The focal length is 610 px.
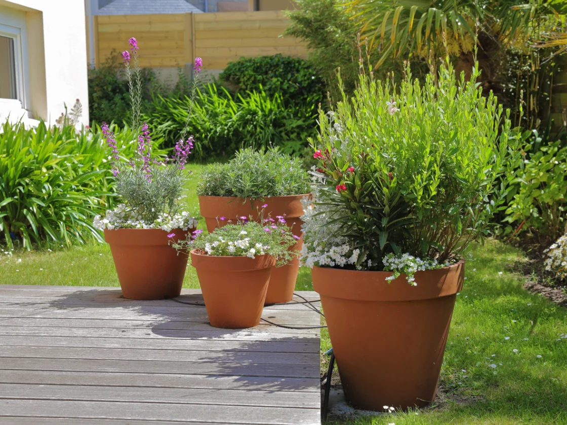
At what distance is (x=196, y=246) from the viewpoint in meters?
3.12

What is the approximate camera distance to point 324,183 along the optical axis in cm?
274

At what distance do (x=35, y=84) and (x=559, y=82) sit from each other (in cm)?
589

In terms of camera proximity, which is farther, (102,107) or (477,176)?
(102,107)

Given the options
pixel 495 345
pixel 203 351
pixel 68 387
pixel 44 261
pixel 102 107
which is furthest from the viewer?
pixel 102 107

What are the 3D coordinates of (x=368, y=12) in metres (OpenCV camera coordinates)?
(0.85, -2.00, 6.07)

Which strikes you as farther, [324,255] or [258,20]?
[258,20]

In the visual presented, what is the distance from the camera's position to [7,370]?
246cm

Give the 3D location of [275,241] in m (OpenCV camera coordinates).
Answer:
(-0.04, 0.15, 3.12)

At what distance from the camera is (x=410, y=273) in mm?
2400

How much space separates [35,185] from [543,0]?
4973 millimetres

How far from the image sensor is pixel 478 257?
5.58m

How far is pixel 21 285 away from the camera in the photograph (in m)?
3.94

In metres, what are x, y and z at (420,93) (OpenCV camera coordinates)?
(0.59, -0.51, 2.61)

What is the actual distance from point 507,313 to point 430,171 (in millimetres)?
2024

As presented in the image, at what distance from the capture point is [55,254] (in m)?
5.65

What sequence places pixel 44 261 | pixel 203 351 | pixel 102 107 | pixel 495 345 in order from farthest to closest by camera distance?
1. pixel 102 107
2. pixel 44 261
3. pixel 495 345
4. pixel 203 351

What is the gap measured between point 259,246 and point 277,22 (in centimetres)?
935

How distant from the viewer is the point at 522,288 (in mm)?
4633

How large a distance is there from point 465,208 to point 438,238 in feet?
0.63

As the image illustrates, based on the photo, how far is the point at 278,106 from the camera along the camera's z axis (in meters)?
10.6

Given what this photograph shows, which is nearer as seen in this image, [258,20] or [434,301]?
[434,301]

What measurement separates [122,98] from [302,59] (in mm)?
3497
